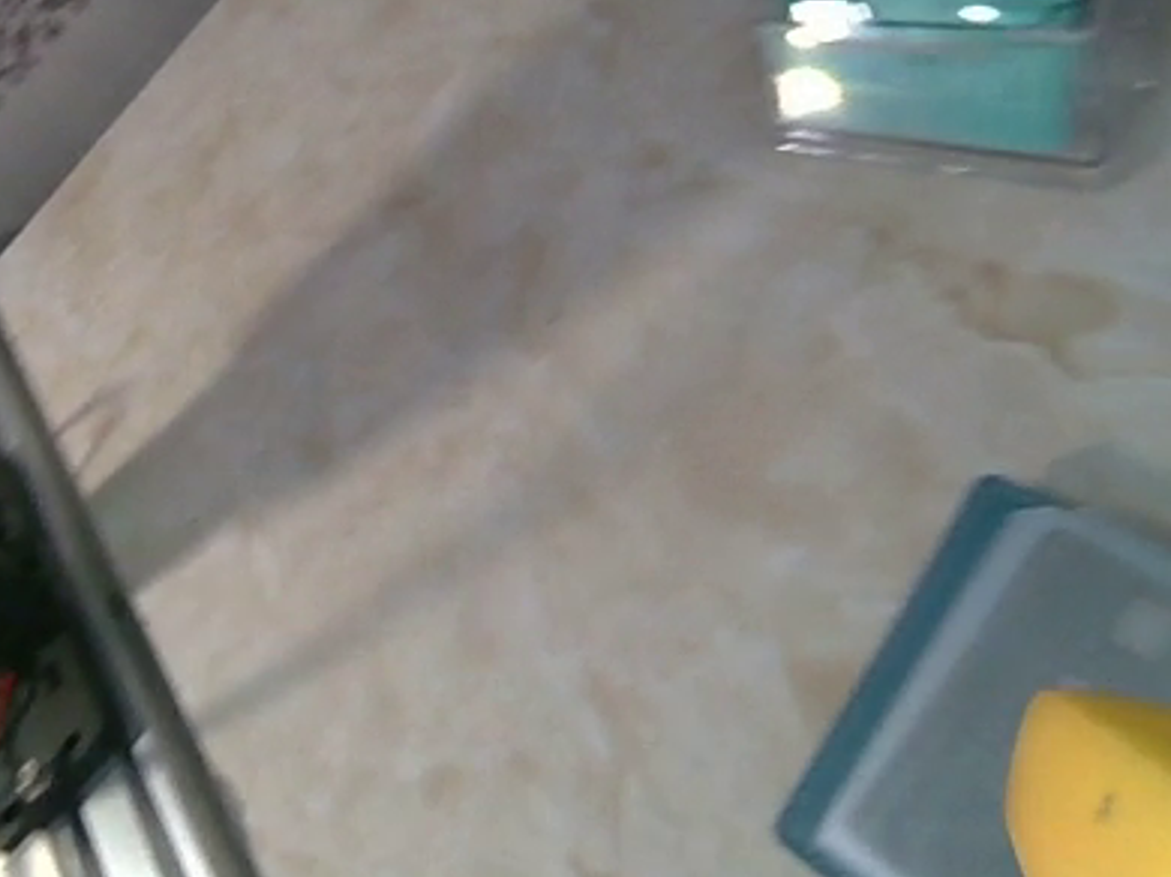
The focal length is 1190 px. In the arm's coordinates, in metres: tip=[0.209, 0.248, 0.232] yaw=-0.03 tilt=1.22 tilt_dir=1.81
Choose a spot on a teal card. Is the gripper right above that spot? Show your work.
Teal card: at (929, 70)
Where the gripper would land: below the image
Error right in the image ≈ 0.043 m
Error up in the image ≈ 0.232 m
Image right, in the arm's axes = (cos(yaw), sin(yaw)) = (cos(-0.03), sin(-0.03)) = (1.000, -0.030)
Image up, in the arm's axes = (-sin(yaw), cos(yaw)) = (0.030, 1.000)
Move = error right · image right + error up · image up = 0.043 · (1.000, -0.030) + 0.232 · (0.030, 1.000) = (0.050, 0.231) m
New position = tip + move = (0.209, 0.248) + (0.050, 0.231) = (0.259, 0.479) m
Distance to move = √(0.050² + 0.231²) = 0.236 m
Lined up (within 0.02 m)? 0.236 ≥ 0.02, so no
